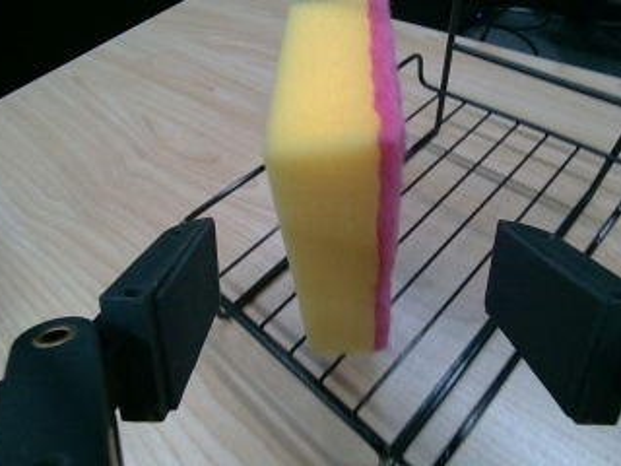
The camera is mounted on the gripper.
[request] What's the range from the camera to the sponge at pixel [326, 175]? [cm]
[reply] about 8.9 cm
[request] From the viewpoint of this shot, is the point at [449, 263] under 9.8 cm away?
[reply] no
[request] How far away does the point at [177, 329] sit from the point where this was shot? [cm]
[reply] about 7.6 cm
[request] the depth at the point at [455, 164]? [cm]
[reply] about 27.7 cm
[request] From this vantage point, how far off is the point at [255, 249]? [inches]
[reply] about 10.0 in
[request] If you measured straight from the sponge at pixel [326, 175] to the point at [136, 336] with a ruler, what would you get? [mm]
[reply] about 47 mm
